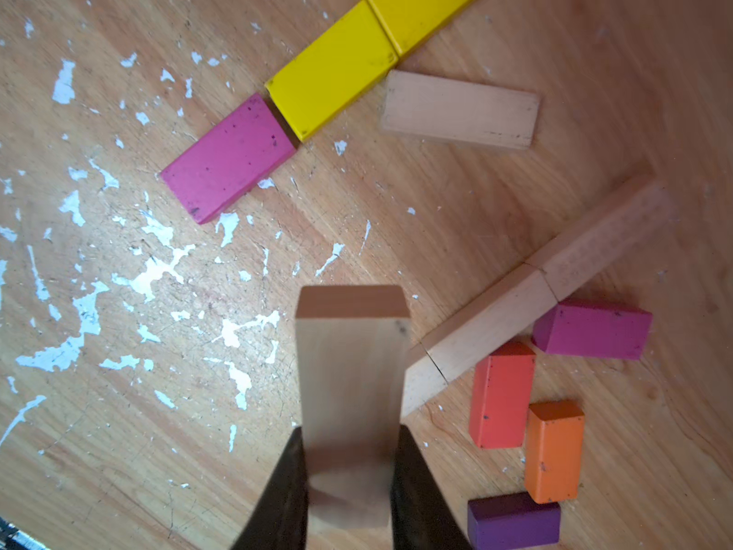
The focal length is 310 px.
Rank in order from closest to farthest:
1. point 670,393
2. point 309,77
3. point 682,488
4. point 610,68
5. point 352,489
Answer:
point 352,489 → point 309,77 → point 610,68 → point 670,393 → point 682,488

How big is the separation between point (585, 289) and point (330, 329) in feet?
0.62

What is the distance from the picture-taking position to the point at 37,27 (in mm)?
135

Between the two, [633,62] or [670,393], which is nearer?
[633,62]

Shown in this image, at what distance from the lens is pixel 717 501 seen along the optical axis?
248mm

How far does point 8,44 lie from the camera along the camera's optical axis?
135 mm

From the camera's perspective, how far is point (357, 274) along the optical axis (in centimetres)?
17.8

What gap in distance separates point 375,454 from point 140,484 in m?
0.21

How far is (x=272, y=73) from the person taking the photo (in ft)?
0.49

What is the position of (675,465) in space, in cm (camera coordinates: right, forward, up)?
(22.3, 23.6, -12.8)

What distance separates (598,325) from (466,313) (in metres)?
0.08

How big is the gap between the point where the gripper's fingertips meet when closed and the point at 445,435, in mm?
139

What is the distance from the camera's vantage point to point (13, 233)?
0.507 feet

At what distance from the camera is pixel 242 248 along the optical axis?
0.17 metres

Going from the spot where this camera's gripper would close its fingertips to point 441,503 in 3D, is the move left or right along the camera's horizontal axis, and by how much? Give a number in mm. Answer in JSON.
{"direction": "right", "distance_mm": 20}

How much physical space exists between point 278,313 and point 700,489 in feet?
1.08

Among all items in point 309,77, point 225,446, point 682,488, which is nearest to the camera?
point 309,77

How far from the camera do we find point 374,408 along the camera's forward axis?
7.9cm

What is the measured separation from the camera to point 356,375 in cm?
7.4

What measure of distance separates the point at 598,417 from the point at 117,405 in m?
0.31

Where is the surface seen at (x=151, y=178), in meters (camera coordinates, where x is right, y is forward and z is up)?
(-0.113, 0.155, 0.047)

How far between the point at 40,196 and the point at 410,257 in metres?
0.20

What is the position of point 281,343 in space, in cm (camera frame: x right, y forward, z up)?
(-5.2, 18.4, -3.9)

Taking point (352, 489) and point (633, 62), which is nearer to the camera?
point (352, 489)

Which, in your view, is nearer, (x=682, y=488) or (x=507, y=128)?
(x=507, y=128)

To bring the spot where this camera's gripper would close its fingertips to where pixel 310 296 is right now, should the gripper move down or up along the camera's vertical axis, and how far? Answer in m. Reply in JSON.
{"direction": "up", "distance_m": 0.044}

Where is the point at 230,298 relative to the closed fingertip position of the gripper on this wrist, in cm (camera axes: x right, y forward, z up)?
(-7.5, 7.8, 3.6)
